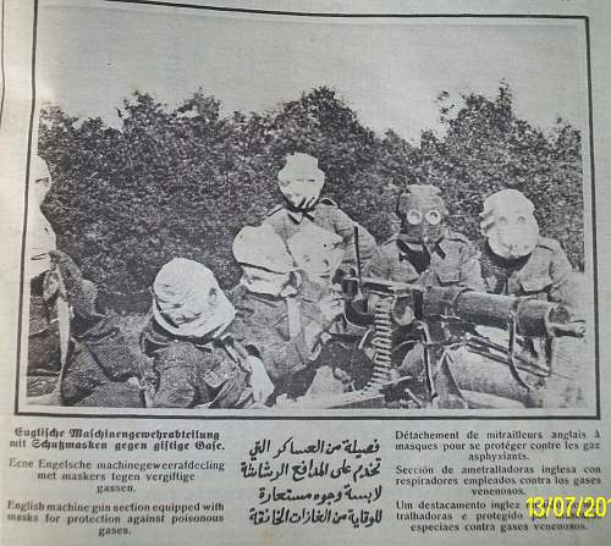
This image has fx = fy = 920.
* **lens-to-soldier wearing gas mask @ x=70, y=325 distance:** 3.20 meters
* **the machine gun @ x=439, y=337 overall length:** 1.04 meters
* **the machine gun @ x=439, y=337 distance from viewpoint:** 3.27 meters
